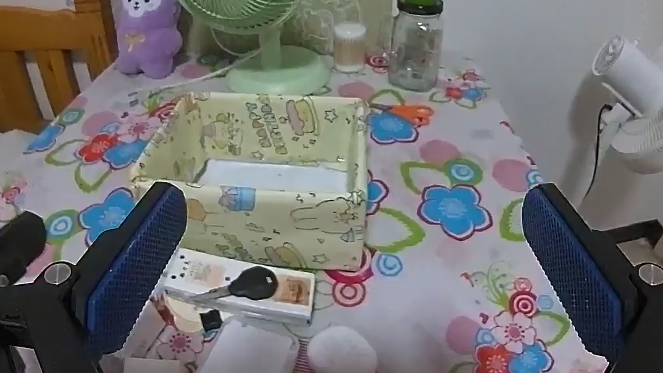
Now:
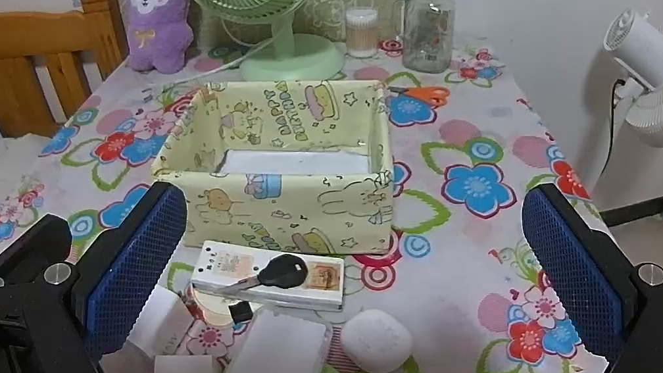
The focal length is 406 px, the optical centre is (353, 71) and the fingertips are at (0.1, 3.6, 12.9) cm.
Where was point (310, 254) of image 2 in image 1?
[281, 267]
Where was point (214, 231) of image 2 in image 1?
[189, 239]
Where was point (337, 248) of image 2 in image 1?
[308, 263]
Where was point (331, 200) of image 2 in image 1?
[303, 217]
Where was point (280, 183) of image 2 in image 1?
[254, 196]
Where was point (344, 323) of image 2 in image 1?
[312, 338]
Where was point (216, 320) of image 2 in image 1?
[187, 327]
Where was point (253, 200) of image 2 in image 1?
[227, 212]
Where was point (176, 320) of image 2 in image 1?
[148, 324]
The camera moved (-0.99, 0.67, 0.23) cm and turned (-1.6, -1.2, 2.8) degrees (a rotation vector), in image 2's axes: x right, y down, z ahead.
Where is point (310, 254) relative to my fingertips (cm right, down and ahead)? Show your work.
In image 1: (281, 267)
Lens distortion: too large to triangulate
Depth by eye ≈ 31.0 cm
Right of the camera ≈ -3.6 cm
Down from the camera ≈ 15.2 cm
Offset = (right, down, depth) - fingertips = (-3.6, 15.2, 31.0) - (0.1, 3.6, 12.9) = (-3.7, 11.6, 18.1) cm
Between the fingers? no
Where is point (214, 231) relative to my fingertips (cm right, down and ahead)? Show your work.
In image 1: (189, 239)
Lens distortion: too large to triangulate
Depth by eye ≈ 31.6 cm
Right of the camera ≈ -12.0 cm
Down from the camera ≈ 13.8 cm
Offset = (right, down, depth) - fingertips = (-12.0, 13.8, 31.6) - (0.1, 3.6, 12.9) = (-12.1, 10.2, 18.7) cm
Between the fingers? no
